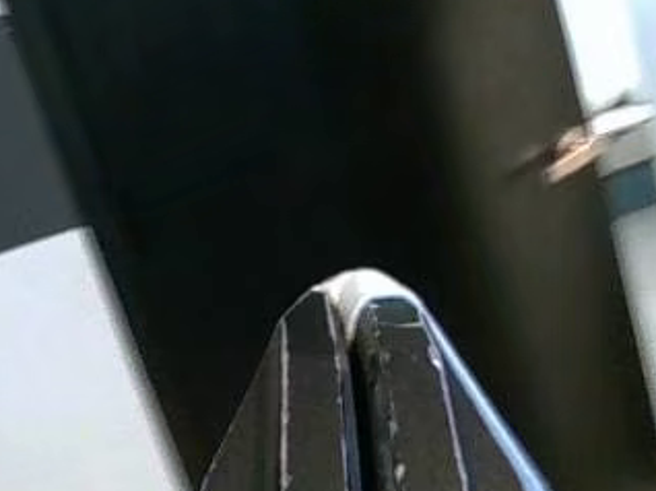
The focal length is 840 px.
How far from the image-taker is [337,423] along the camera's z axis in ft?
0.264

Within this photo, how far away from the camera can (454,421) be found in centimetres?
7.9

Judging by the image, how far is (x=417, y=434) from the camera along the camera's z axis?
77mm

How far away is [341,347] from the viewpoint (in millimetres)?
90

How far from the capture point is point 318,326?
92 mm
